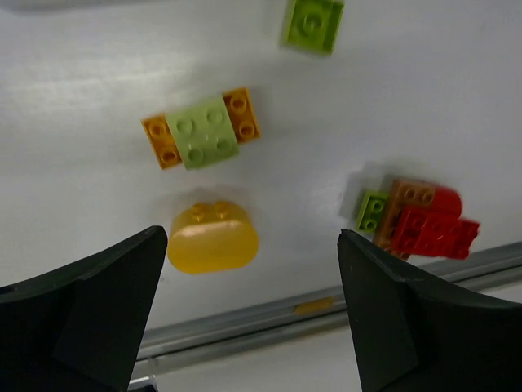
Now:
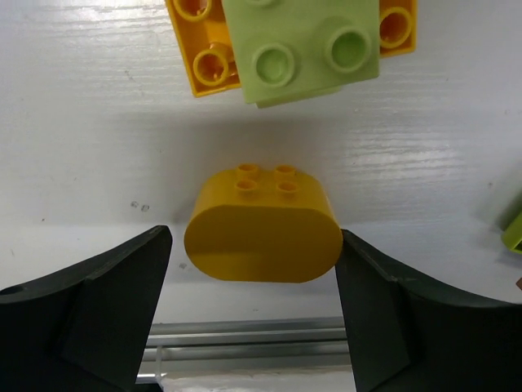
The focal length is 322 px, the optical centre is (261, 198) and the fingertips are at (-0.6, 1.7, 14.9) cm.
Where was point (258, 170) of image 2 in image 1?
[204, 205]
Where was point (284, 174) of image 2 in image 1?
[219, 205]
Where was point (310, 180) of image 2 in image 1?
[235, 206]
